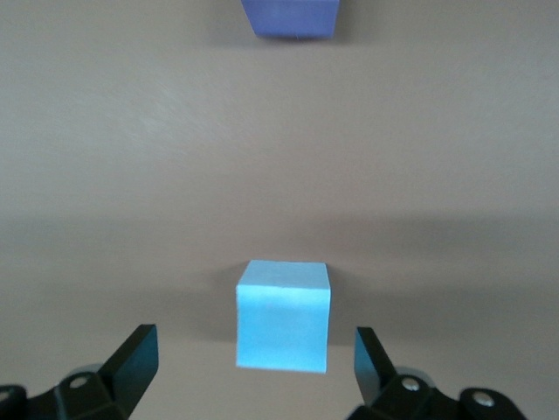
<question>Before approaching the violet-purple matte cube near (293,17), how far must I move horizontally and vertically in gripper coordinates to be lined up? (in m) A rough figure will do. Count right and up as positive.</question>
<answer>[0.02, 0.18]</answer>
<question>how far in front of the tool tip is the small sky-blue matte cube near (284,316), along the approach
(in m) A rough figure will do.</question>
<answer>0.05</answer>
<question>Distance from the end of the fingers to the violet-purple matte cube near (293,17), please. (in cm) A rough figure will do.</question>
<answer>19</answer>
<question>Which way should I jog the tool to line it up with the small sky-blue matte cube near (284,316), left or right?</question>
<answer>right</answer>
